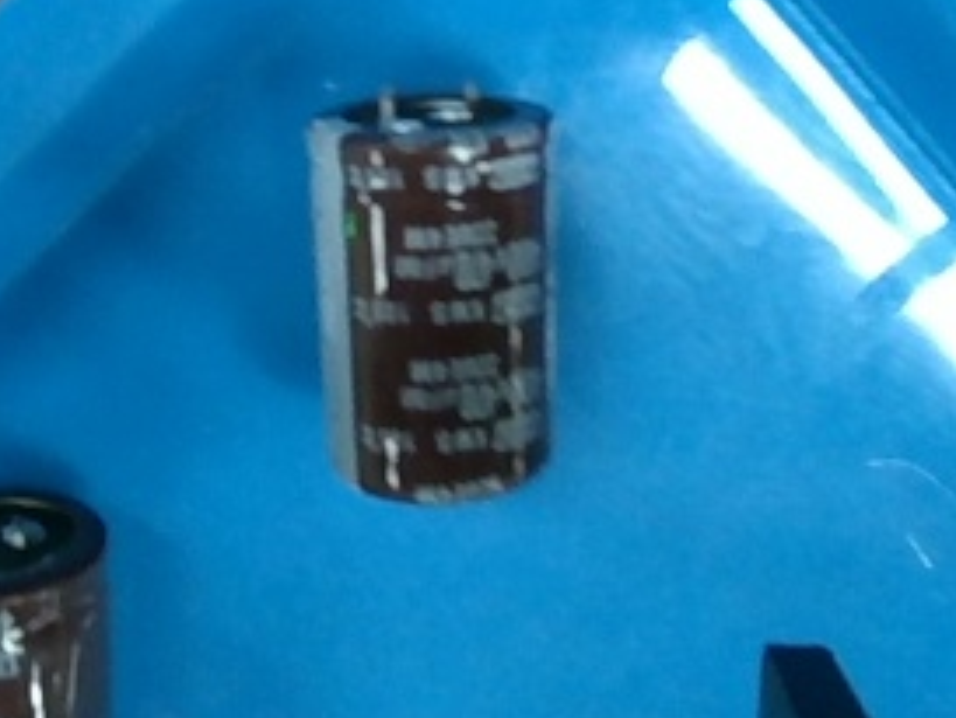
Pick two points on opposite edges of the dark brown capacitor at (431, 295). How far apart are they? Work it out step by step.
Physical size ≈ 2.7 cm
Opposite edges: (320, 295), (548, 295)
Size in the image = 548 − 320 = 228 px
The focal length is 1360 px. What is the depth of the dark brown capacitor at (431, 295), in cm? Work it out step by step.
Distance from the camera = focal length × physical size ÷ size in the image = 1360 × 2.7 ÷ 228 = 16.1 cm
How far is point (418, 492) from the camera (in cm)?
16.5
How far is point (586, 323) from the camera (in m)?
0.190
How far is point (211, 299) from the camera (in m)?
0.184
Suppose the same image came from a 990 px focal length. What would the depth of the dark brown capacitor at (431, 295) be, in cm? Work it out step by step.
Distance from the camera = focal length × physical size ÷ size in the image = 990 × 2.7 ÷ 228 = 11.7 cm
